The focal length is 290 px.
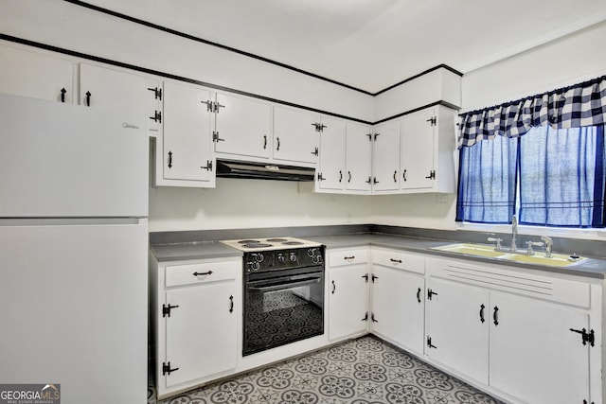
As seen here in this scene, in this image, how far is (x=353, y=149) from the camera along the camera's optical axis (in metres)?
3.15

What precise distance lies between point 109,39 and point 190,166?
0.96 meters

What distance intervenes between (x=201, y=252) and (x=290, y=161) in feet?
3.71

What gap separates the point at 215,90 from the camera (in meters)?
2.33

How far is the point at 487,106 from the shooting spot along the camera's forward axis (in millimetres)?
2611

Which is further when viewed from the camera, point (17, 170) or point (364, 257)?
point (364, 257)

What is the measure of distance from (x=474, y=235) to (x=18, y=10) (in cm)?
364

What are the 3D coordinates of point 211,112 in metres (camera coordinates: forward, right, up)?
(2.31, -0.72, 0.71)

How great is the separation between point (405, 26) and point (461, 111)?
3.68ft

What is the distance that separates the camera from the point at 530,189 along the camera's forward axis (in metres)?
2.35

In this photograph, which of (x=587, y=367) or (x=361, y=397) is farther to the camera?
(x=361, y=397)

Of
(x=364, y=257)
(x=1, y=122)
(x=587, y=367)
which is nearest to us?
(x=1, y=122)

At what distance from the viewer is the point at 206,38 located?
2287mm

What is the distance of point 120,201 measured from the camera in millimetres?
1383

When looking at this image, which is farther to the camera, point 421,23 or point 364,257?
point 364,257

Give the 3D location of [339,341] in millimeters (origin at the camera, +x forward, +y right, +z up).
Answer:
(2660, 330, -1262)

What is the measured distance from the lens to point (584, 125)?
2008 millimetres

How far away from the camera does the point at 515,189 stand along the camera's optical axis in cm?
243

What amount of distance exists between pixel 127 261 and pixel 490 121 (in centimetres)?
286

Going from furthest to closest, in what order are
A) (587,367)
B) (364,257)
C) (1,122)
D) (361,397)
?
(364,257), (361,397), (587,367), (1,122)

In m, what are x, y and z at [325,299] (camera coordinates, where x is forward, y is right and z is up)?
(2.58, 0.20, -0.86)

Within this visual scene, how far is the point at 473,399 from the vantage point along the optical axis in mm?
1957

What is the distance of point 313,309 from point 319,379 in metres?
0.52
